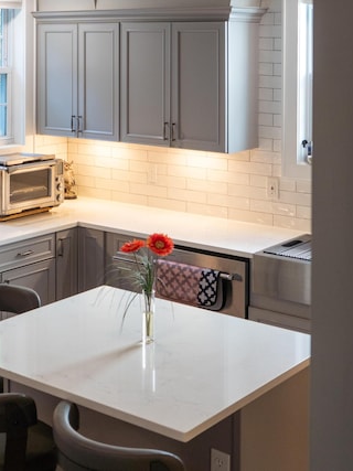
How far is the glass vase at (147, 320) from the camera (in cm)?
344.5
